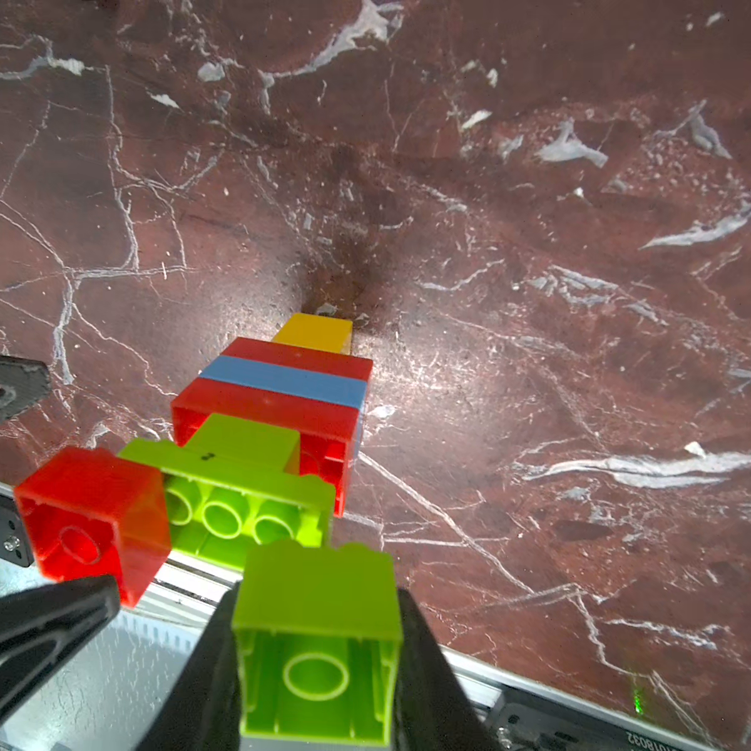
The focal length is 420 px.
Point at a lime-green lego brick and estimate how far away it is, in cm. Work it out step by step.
Location: (316, 621)
Edges: (235, 635), (400, 647)
Span in pixels = √((400 - 235)² + (647 - 635)²) = 165 px
Physical span ≈ 3.1 cm
Distance from the camera = focal length × physical span / span in pixels = 420 × 3.1 / 165 = 7.9 cm
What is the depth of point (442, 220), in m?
0.193
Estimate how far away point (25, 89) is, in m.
0.219
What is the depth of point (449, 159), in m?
0.183
